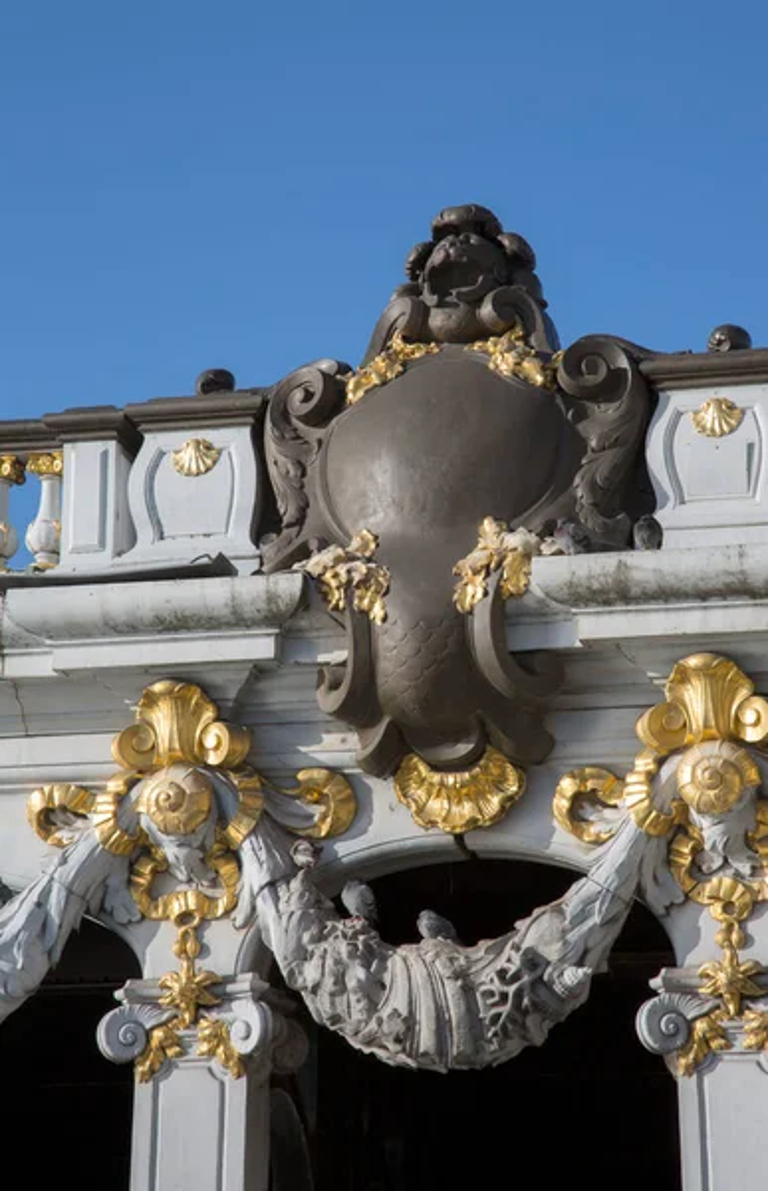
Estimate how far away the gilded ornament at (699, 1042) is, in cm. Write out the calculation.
Edge pixels: (721, 1008), (679, 1076)
Real span ≈ 39.1 cm
Span in pixels = √((721 - 679)² + (1076 - 1008)²) = 80 px
Focal length ≈ 2650 px
Distance from the camera = focal length · real span / span in pixels = 2650 · 39.1 / 80 = 1295.2 cm
